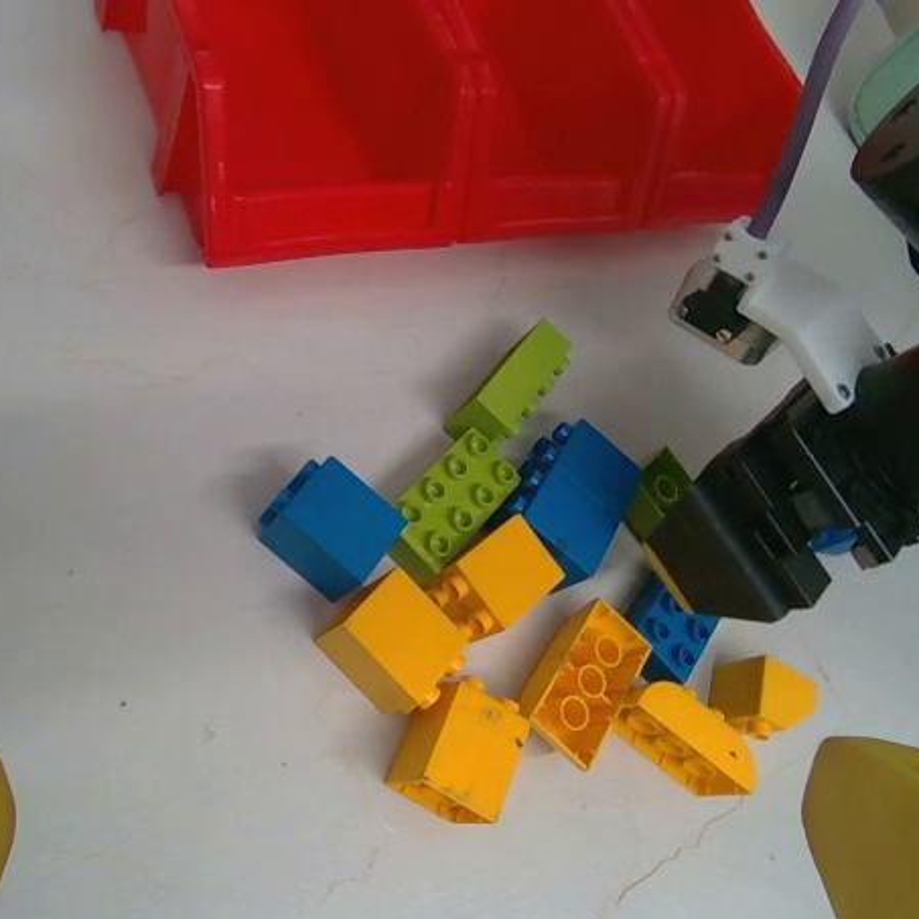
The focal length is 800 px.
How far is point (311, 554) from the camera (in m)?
0.286
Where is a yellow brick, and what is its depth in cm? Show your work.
Position in the image: (394, 644)
Endpoints: (354, 601), (439, 691)
Apparent size = sqrt((439 - 354)^2 + (691 - 601)^2) = 124 px
True size: about 4.3 cm
Depth = focal length * true size / apparent size = 800 * 4.3 / 124 = 27.7 cm
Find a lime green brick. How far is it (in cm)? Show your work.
Position in the image: (664, 485)
Endpoints: (626, 524), (678, 462)
Apparent size = sqrt((678 - 626)^2 + (524 - 462)^2) = 81 px
True size: about 3.9 cm
Depth = focal length * true size / apparent size = 800 * 3.9 / 81 = 38.5 cm
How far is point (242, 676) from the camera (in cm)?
28.2
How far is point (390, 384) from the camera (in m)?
0.354
